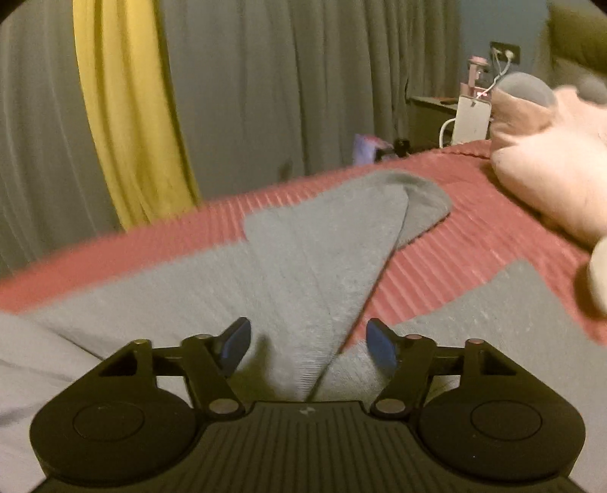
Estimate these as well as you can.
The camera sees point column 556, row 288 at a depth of 18.8 cm.
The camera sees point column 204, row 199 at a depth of 96.0 cm.
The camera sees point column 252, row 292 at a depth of 20.9 cm.
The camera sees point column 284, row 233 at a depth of 26.3 cm.
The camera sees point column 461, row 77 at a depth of 105.6 cm.
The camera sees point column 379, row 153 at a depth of 82.9 cm.
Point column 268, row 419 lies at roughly 5.3 cm from the camera.
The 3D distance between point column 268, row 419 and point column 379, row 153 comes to 88.2 cm.
